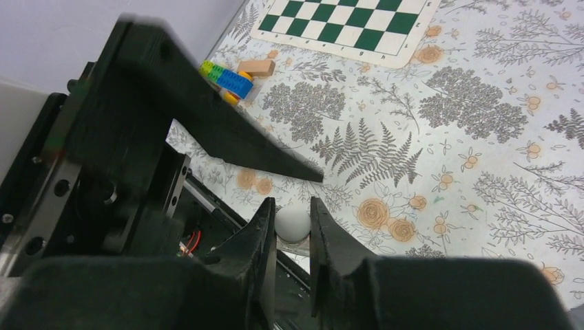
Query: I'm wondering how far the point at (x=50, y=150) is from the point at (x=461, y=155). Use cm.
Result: about 38.4 centimetres
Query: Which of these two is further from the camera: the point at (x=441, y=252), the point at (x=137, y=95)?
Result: the point at (x=441, y=252)
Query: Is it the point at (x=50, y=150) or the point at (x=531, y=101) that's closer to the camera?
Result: the point at (x=50, y=150)
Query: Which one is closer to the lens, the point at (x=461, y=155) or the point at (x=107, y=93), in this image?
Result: the point at (x=107, y=93)
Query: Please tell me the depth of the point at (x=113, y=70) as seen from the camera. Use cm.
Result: about 11.1 centimetres
